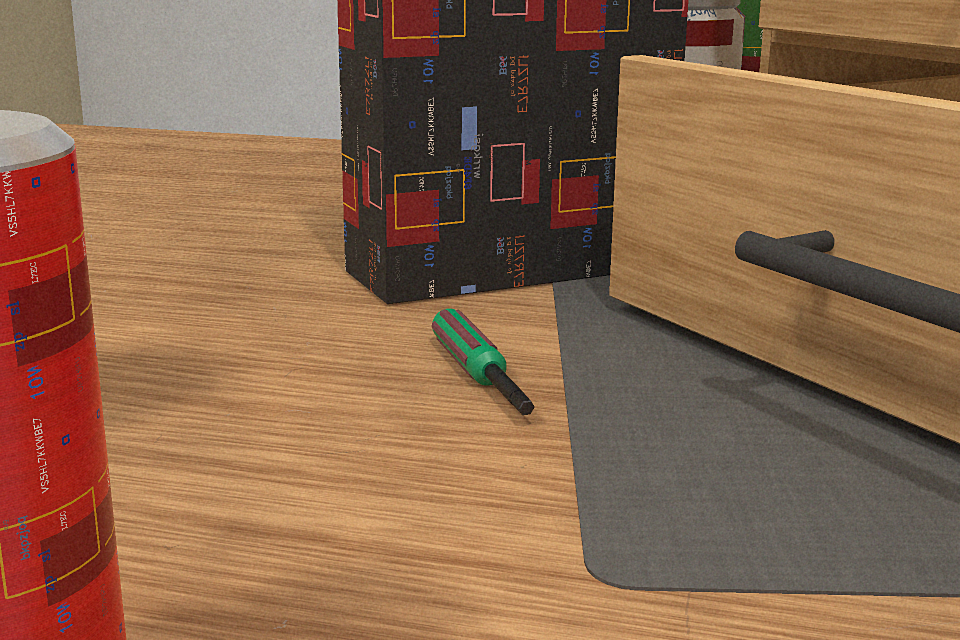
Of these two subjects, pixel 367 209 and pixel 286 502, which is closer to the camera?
pixel 286 502

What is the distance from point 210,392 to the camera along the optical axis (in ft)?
1.463

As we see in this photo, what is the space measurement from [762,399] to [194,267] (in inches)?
12.24

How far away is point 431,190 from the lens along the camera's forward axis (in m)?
0.539

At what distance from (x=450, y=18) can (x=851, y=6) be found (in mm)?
173

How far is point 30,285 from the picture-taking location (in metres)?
0.212

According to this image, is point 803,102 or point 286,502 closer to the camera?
point 286,502

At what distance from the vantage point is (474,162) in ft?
1.785

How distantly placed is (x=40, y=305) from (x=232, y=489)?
165 mm

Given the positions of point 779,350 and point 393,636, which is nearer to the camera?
point 393,636

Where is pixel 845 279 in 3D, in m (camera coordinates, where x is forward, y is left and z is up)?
(0.373, -0.117, 0.013)

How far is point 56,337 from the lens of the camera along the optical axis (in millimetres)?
220

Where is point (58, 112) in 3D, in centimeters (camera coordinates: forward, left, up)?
(397.5, 144.2, 71.0)

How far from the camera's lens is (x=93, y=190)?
0.779 m

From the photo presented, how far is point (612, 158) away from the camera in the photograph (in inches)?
22.66

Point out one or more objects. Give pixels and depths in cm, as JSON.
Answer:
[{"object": "screwdriver", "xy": [477, 356], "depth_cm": 44.9}]

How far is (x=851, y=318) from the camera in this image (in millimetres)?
419

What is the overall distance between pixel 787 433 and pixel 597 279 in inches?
7.64
